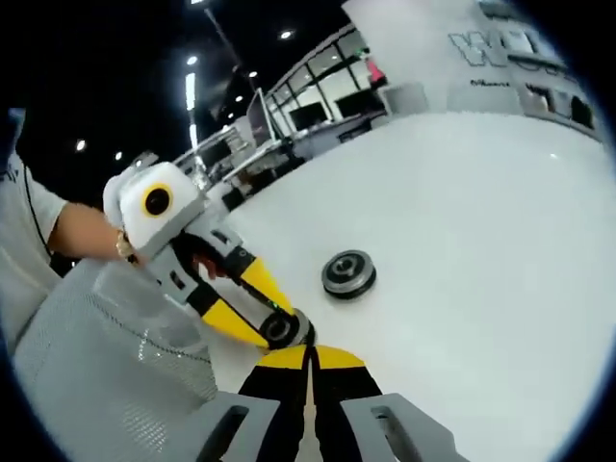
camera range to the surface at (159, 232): 13 centimeters
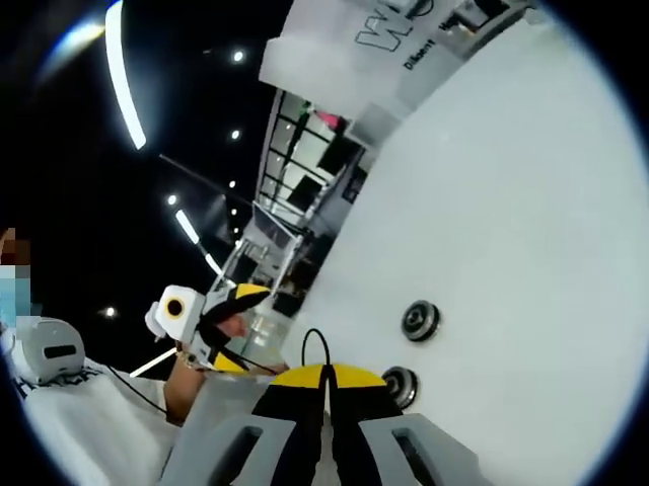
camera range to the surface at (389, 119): 148 centimeters
